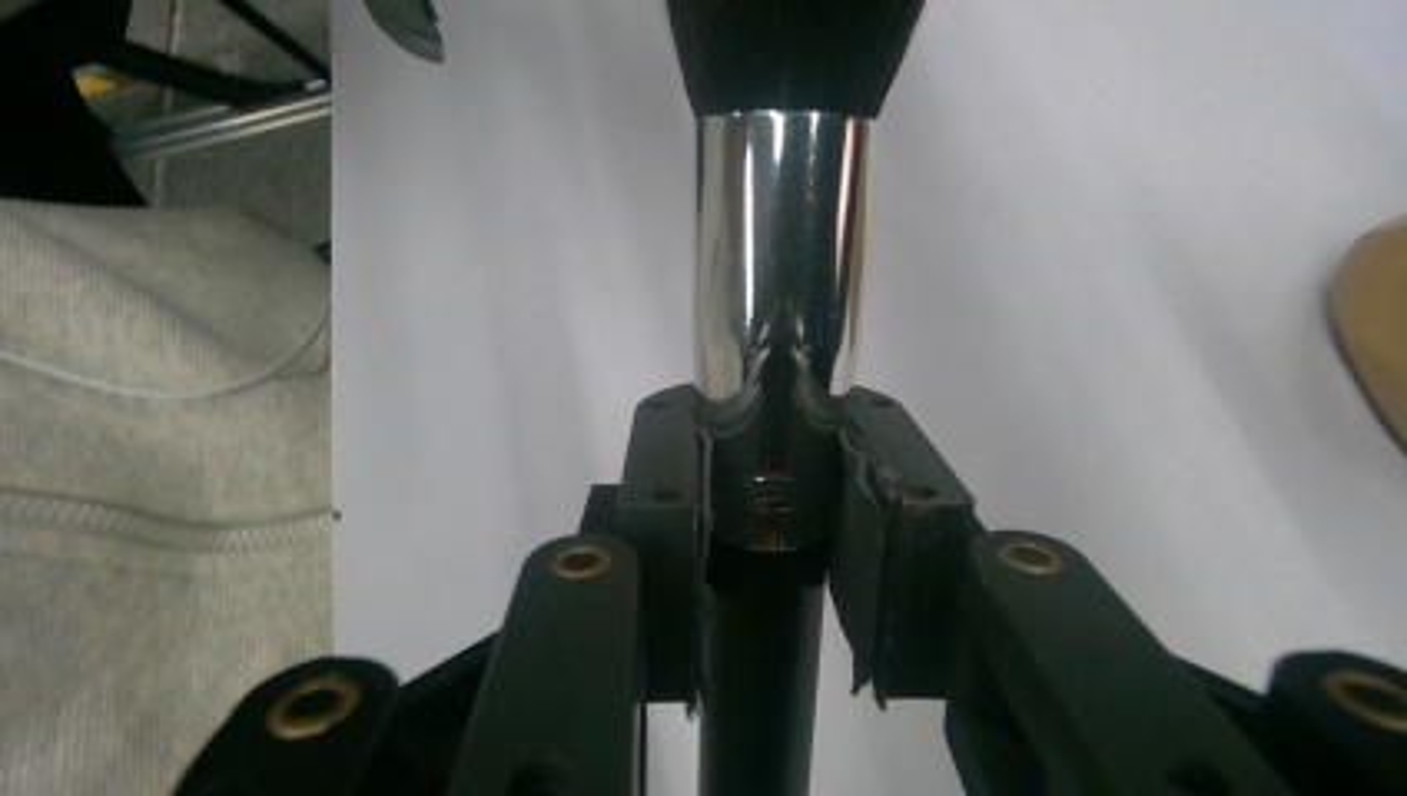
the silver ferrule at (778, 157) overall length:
1 in
